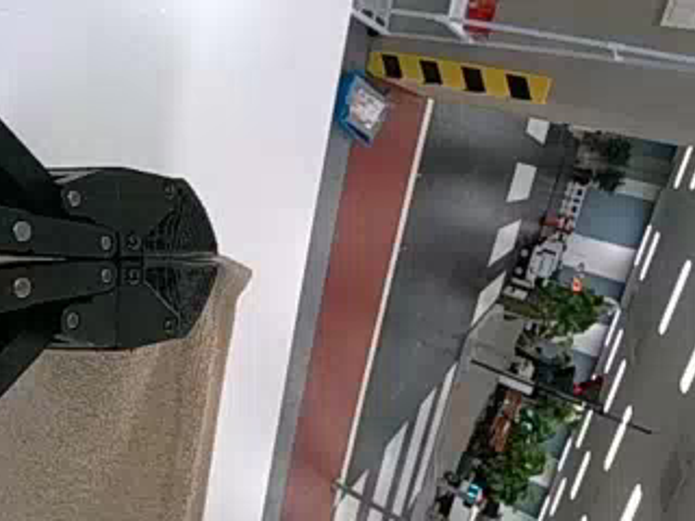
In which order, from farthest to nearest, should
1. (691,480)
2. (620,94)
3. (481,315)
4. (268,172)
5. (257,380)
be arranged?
(481,315) → (691,480) → (620,94) → (257,380) → (268,172)

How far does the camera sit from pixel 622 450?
7339 mm

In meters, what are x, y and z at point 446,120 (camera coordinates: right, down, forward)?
(0.706, -0.997, 3.299)

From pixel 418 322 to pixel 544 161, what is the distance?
5.659m

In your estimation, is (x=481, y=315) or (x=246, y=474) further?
(x=481, y=315)

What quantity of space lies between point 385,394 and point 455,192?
1.841m

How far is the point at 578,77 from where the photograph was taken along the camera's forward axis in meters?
1.675

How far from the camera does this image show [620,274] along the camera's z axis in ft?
43.818

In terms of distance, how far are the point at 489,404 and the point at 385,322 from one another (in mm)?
9891

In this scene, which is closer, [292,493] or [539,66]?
[539,66]

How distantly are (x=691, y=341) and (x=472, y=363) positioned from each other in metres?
2.918

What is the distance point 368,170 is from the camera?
2.499 meters

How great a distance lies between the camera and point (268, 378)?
59.4 cm

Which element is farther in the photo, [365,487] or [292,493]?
[365,487]

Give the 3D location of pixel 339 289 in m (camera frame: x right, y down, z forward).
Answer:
(-0.038, 0.164, 2.652)

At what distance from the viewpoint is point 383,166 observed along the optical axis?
264.6 cm

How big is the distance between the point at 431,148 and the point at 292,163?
286.5 cm

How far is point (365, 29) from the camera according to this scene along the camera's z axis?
201.8cm

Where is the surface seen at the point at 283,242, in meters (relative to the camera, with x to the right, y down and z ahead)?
(-0.071, -0.021, 0.532)

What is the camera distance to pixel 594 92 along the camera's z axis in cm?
166.5

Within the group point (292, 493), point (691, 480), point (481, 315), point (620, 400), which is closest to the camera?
point (292, 493)

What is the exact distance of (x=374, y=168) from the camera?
256.2 cm

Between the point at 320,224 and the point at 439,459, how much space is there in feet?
21.008
